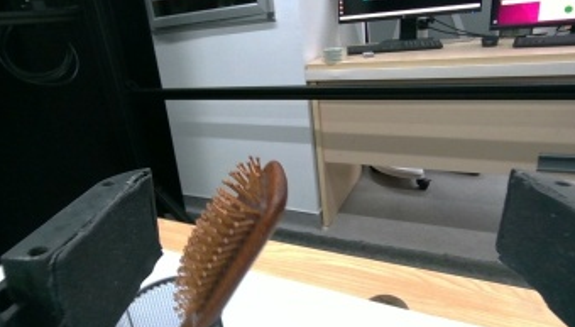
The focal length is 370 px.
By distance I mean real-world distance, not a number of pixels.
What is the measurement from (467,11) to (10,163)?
1807 mm

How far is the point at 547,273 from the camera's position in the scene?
0.259 ft

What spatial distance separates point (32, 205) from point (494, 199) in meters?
1.999

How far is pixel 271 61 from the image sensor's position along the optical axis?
1444 millimetres

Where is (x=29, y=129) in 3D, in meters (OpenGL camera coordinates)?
(-0.943, 0.124, -1.349)

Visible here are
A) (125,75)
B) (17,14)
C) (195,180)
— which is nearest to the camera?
(17,14)

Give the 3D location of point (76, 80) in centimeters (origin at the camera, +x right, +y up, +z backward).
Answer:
(-82.7, 32.6, -144.7)

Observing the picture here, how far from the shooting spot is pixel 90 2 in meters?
1.317

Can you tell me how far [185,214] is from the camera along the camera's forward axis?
1.617m

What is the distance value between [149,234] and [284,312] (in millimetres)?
354

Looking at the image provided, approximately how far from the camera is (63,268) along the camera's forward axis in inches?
2.43

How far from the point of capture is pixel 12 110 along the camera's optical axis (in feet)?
4.249

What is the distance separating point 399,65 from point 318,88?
344mm

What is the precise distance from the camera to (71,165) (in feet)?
4.882

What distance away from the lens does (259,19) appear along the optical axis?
1398 millimetres

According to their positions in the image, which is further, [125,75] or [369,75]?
[125,75]

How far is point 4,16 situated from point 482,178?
217.6 centimetres

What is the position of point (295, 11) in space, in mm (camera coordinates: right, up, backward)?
(28, 556, -1333)

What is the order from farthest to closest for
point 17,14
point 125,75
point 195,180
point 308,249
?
point 195,180 > point 125,75 > point 17,14 > point 308,249

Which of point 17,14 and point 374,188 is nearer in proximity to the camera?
point 17,14

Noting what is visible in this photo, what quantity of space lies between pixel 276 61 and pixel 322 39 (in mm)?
241

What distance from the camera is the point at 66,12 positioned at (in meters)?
1.320

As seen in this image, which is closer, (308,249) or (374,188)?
(308,249)
